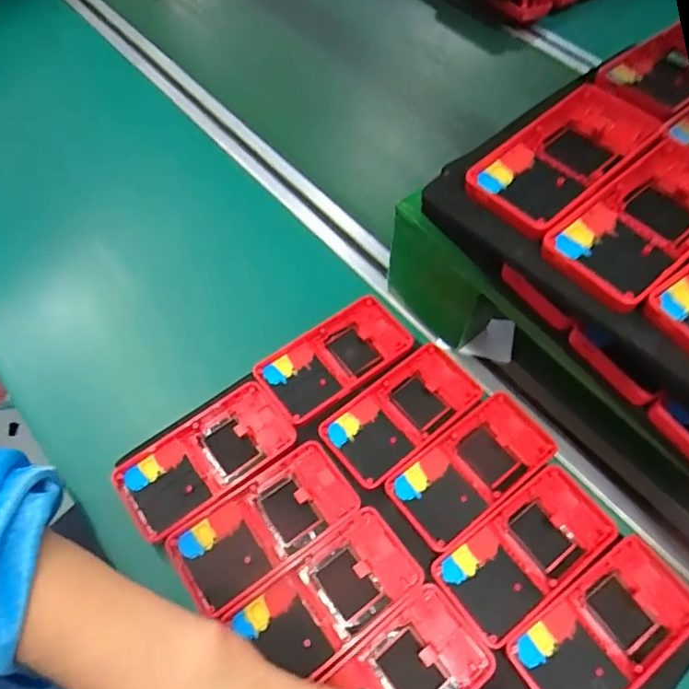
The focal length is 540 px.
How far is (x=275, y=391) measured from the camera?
43.1 cm

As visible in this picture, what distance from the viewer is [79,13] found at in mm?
738

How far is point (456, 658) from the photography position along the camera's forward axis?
0.332 metres

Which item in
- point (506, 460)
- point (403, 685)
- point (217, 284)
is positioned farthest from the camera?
point (217, 284)

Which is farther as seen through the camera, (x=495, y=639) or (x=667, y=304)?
(x=495, y=639)

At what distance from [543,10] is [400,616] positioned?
0.844 metres

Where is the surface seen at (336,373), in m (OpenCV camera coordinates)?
(-0.006, 0.024, 0.446)

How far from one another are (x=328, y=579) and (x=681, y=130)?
0.385 metres

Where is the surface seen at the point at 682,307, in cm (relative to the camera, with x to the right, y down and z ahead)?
(17.8, -2.0, 28.5)

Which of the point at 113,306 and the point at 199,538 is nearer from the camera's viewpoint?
the point at 199,538

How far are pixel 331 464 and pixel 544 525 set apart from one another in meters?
0.158

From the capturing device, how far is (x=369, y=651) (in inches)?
13.12

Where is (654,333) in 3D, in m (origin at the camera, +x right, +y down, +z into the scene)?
(0.163, -0.006, 0.284)

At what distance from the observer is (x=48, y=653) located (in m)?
0.266

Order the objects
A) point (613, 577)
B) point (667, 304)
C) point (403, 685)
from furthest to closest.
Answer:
point (613, 577), point (403, 685), point (667, 304)

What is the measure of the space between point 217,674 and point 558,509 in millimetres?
251

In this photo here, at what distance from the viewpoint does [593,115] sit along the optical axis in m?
0.370

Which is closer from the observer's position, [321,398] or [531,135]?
[531,135]

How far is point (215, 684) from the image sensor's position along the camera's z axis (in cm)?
25.2

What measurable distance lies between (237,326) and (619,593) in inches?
40.37

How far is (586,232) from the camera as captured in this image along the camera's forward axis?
1.030 feet

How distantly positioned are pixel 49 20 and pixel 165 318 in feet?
2.071

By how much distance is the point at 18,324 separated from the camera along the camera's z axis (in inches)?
47.22
